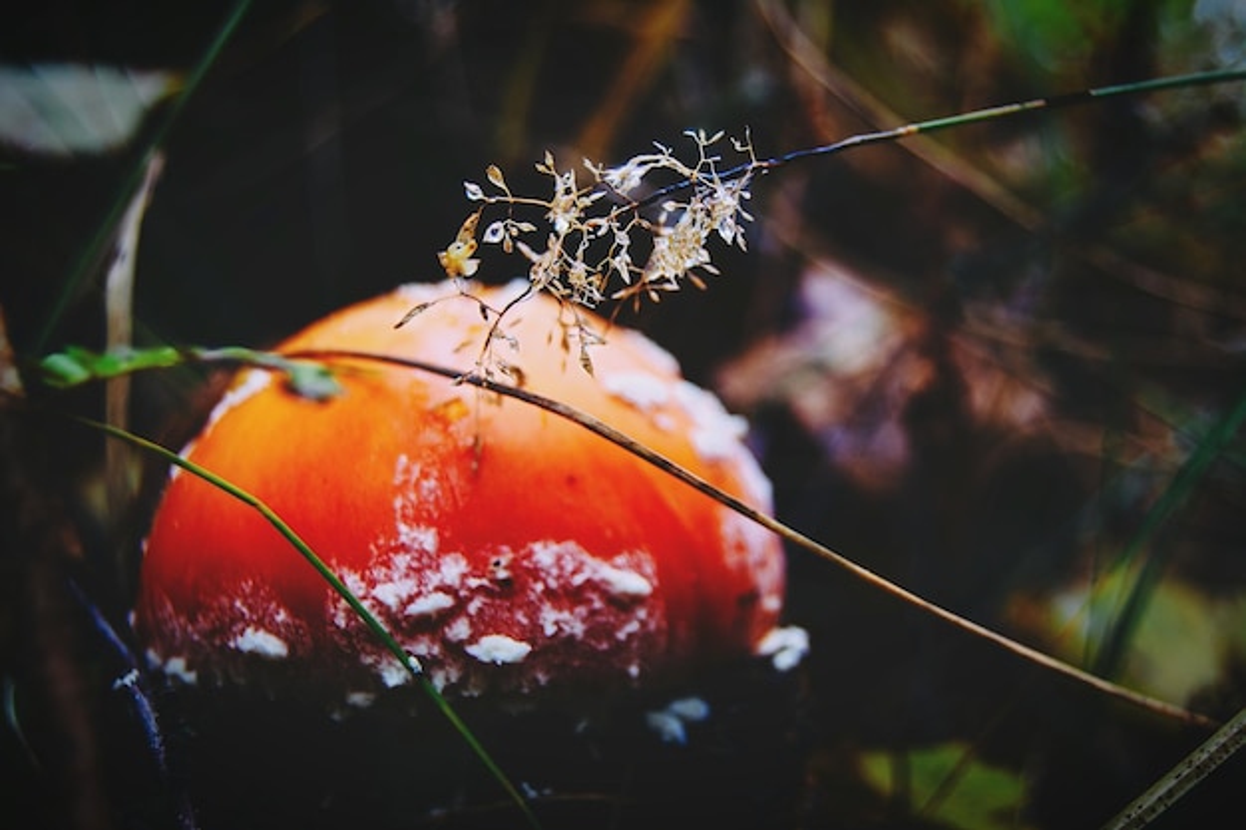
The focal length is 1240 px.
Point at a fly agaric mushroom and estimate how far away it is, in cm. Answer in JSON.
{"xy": [462, 516], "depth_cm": 13.5}
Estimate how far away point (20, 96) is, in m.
0.172
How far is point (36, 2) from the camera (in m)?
0.171
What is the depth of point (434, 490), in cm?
13.5
